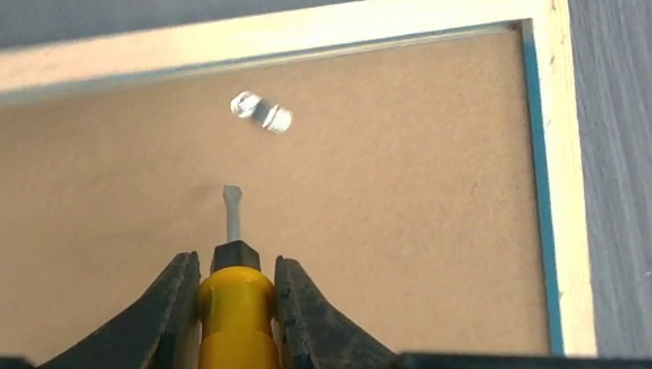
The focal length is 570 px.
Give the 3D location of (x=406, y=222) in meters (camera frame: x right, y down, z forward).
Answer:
(0.031, 0.015, 0.233)

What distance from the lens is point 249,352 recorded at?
105 millimetres

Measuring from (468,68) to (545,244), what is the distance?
78 millimetres

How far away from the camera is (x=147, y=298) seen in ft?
0.350

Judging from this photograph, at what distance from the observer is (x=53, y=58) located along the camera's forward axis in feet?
0.614

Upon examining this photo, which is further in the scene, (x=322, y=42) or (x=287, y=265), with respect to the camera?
(x=322, y=42)

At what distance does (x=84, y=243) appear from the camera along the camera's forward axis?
203mm

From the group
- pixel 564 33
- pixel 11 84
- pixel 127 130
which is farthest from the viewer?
pixel 564 33

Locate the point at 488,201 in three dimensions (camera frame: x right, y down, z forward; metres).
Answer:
(0.064, 0.007, 0.240)

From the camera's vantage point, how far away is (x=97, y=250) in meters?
0.205

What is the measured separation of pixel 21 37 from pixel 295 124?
109 mm

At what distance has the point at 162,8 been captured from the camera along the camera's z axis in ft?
0.699

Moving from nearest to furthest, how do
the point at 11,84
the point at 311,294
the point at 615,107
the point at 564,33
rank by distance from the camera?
the point at 311,294, the point at 11,84, the point at 564,33, the point at 615,107

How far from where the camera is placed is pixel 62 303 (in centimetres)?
20.3

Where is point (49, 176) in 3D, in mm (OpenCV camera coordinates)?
(-103, -3, 199)

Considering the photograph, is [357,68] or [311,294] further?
[357,68]

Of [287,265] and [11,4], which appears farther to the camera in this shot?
[11,4]

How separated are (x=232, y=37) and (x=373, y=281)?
4.31 inches

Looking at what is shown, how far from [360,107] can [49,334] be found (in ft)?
0.487

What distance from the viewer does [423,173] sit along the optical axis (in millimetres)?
233

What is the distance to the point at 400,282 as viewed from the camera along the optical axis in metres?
0.235

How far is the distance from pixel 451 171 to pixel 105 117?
137 mm

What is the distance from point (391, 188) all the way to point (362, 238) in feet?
0.075
